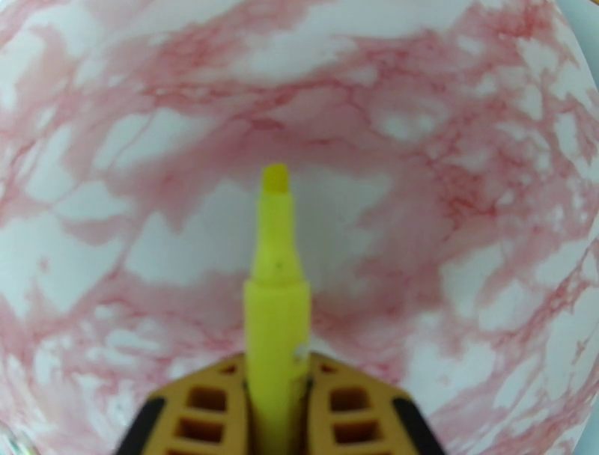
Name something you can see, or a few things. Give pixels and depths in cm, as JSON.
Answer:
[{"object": "yellow pen", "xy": [275, 300], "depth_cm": 5.9}]

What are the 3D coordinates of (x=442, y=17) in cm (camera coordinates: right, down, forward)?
(8.2, -10.1, 11.7)

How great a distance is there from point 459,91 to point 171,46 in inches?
5.29

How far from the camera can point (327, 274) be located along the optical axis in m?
0.119

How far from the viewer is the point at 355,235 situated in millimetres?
118

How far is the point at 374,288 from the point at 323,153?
0.057 metres

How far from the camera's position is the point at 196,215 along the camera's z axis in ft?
0.397

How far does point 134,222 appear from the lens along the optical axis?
122mm

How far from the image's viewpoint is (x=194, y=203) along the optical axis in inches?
4.77

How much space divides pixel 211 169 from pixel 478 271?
12.3 cm

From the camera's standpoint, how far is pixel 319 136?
0.391 feet

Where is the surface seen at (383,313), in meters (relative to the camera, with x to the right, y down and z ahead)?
(0.041, 0.040, 0.117)

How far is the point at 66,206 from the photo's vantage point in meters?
0.124

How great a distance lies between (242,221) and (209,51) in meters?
0.077

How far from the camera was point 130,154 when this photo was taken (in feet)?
0.402
